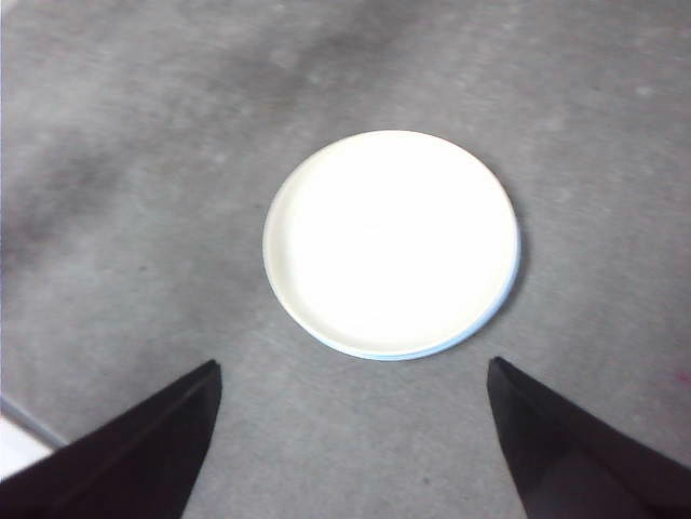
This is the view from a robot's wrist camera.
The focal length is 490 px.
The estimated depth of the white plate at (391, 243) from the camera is 0.424 metres.
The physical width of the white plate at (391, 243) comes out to 0.218 metres.
